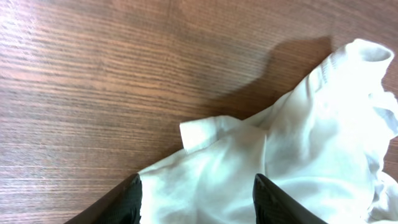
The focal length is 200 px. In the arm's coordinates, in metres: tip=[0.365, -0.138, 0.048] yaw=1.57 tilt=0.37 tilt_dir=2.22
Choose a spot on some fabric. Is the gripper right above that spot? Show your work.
Fabric: at (205, 168)
Where the gripper would land: (173, 138)
Gap right in the picture ≈ 0.022 m
Gap up in the picture ≈ -0.022 m
Picture right, in the arm's axes = (cos(yaw), sin(yaw)) = (cos(1.57), sin(1.57)) = (0.001, 1.000)
Picture up, in the arm's axes = (-sin(yaw), cos(yaw)) = (-1.000, 0.001)
Move = gap right × picture right + gap up × picture up = 0.022 × (0.001, 1.000) + (-0.022) × (-1.000, 0.001) = (0.022, 0.022) m
New position = tip + move = (0.365, -0.138) + (0.022, 0.022) = (0.387, -0.116) m
Length of the move = √(0.022² + 0.022²) = 0.031 m
Lined up (within 0.02 m)? 0.031 ≥ 0.02, so no
